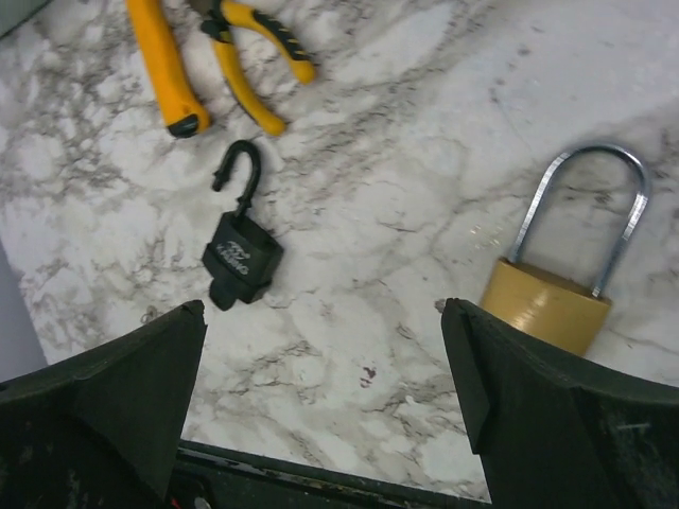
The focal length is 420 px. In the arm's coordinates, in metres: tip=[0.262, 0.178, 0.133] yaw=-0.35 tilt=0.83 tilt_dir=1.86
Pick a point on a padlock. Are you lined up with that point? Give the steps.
Padlock: pixel (541, 302)
Spot straight below the gripper: (444, 248)
Gap right in the image: about 0.057 m
Gap up in the image: about -0.019 m
Image right, in the arm's axes = (cos(yaw), sin(yaw)) = (cos(-0.35), sin(-0.35)) = (0.939, -0.343)
Image up, in the arm's axes = (-sin(yaw), cos(yaw)) = (0.343, 0.939)
Move = gap right * image right + gap up * image up = 0.057 * (0.939, -0.343) + (-0.019) * (0.343, 0.939) = (0.047, -0.037) m
Goal = tip + move = (0.262, 0.178) + (0.047, -0.037) = (0.309, 0.141) m
Distance to move = sqrt(0.047^2 + (-0.037)^2) = 0.060 m
Lined up (within 0.02 m)? 0.060 >= 0.02, so no
